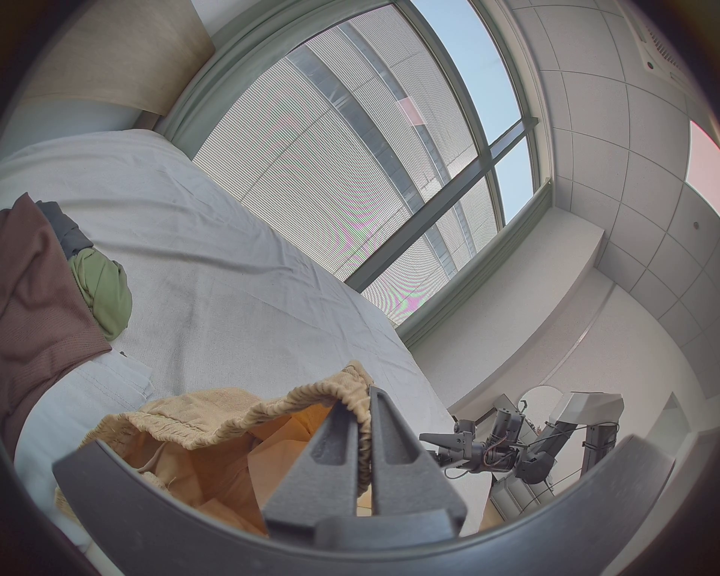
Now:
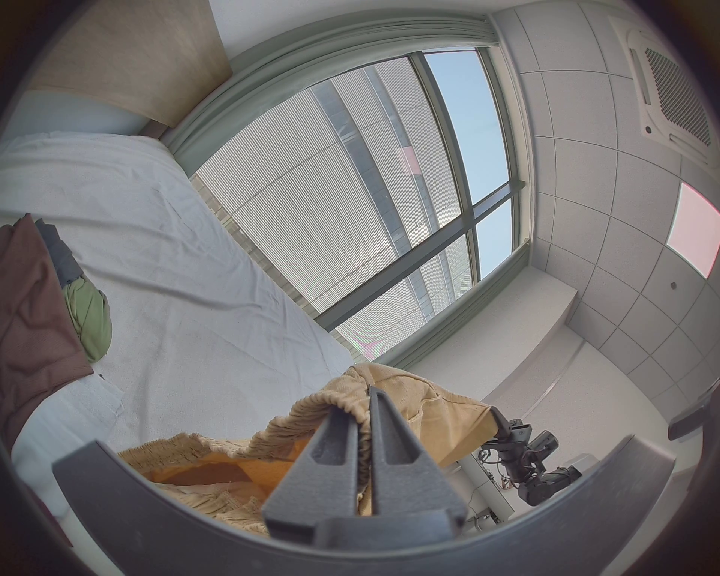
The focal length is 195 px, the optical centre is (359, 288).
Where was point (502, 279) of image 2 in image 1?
[527, 223]
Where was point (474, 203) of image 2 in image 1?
[490, 142]
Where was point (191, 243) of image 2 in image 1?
[209, 215]
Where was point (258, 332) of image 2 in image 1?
[294, 293]
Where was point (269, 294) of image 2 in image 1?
[296, 259]
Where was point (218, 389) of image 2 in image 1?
[264, 351]
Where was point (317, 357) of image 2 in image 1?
[355, 316]
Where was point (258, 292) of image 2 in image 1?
[286, 257]
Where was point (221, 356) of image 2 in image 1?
[261, 318]
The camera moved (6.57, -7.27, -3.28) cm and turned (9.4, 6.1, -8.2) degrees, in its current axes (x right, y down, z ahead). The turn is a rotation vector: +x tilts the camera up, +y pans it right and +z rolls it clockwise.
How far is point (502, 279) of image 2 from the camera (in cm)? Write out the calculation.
Same point in image 1: (527, 223)
Lens distortion: too large to triangulate
Estimated depth ≈ 207.5 cm
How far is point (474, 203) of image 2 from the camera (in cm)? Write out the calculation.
Same point in image 1: (490, 142)
Lens distortion: too large to triangulate
Estimated depth ≈ 167.4 cm
